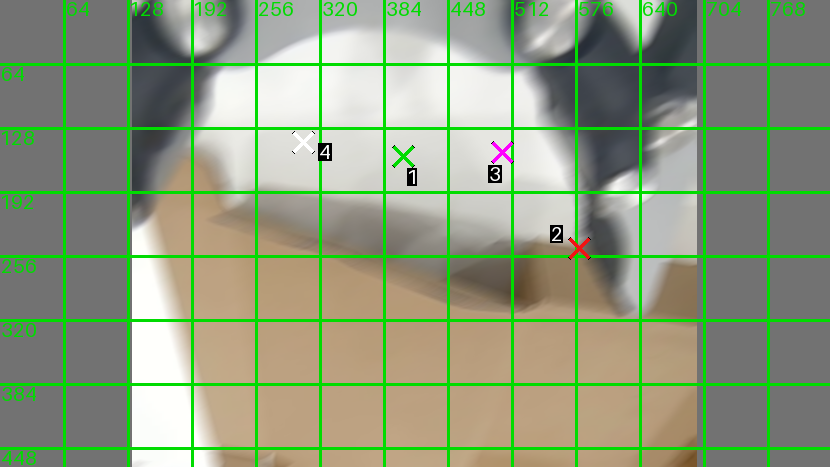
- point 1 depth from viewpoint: 30.3cm
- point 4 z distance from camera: 30.3cm
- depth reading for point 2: 32.0cm
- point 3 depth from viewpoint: 29.8cm
